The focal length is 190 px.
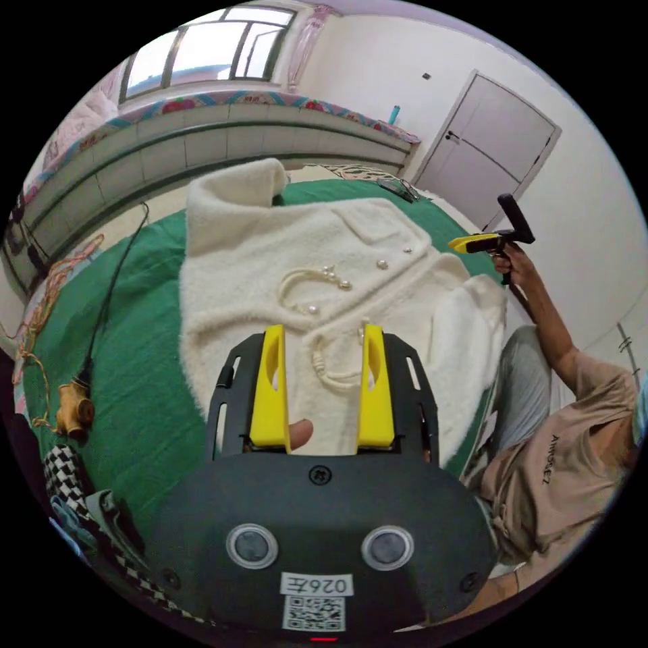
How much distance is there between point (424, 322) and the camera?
28.0cm

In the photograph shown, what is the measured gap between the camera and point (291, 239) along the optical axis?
0.288 meters

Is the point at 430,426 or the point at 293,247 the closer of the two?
the point at 430,426

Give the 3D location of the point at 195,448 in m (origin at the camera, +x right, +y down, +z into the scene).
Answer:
(-0.133, 0.120, 0.141)

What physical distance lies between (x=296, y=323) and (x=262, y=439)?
0.165m

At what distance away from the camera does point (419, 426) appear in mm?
65

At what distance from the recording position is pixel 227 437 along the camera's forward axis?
60mm

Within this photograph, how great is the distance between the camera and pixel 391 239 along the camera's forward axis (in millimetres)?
374

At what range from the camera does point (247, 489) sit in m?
0.041

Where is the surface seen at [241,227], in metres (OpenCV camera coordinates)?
(-0.136, -0.164, 0.258)

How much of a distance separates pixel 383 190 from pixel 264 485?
0.811 meters

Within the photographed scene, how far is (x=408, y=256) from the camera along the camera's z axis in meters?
0.355

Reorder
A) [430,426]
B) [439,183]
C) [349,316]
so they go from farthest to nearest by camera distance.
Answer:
[439,183] > [349,316] > [430,426]

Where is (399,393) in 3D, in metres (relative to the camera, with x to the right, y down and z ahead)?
(0.032, 0.028, 0.077)

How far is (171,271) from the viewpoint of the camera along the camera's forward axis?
0.227m

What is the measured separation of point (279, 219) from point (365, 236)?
170mm

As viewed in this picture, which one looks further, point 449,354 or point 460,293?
point 460,293

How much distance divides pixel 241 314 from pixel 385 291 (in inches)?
8.54

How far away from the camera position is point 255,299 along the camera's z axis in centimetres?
21.9

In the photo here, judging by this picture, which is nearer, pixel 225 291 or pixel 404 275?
pixel 225 291

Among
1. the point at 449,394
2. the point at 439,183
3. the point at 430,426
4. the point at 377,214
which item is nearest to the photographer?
the point at 430,426

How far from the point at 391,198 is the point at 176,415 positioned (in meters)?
0.798

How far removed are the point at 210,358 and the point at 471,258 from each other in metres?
0.787
